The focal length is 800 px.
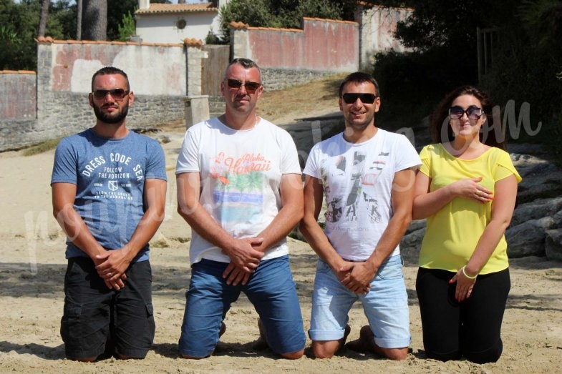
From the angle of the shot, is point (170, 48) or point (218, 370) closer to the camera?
point (218, 370)

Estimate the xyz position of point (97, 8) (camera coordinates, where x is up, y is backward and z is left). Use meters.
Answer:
(5.33, -23.83, 5.50)

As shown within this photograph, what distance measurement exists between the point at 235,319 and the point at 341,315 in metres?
1.55

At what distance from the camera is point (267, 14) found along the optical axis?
31.2 meters

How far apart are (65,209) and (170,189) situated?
29.5 ft

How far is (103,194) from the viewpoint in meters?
5.07

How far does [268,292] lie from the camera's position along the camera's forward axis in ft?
16.7

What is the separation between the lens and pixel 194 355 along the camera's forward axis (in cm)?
507

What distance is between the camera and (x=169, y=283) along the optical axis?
320 inches

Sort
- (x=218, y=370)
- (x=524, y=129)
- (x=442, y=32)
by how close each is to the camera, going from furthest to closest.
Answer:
(x=442, y=32) → (x=524, y=129) → (x=218, y=370)

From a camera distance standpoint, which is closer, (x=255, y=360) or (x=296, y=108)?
(x=255, y=360)

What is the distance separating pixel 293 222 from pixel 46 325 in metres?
2.24

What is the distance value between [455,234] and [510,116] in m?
9.35

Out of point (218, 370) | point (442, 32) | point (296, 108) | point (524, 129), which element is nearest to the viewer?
point (218, 370)

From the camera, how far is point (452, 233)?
5012 millimetres

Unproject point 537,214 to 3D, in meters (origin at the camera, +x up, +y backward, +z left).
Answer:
(-0.34, -9.84, -3.16)

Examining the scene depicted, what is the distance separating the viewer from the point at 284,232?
5039mm

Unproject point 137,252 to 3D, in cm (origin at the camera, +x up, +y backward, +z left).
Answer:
(-42, -504, 91)

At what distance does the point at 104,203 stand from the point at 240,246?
36.3 inches

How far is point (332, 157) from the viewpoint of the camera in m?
5.20

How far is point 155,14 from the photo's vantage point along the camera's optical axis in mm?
42031

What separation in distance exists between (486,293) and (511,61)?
10.2 m

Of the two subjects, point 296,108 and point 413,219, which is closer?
point 413,219
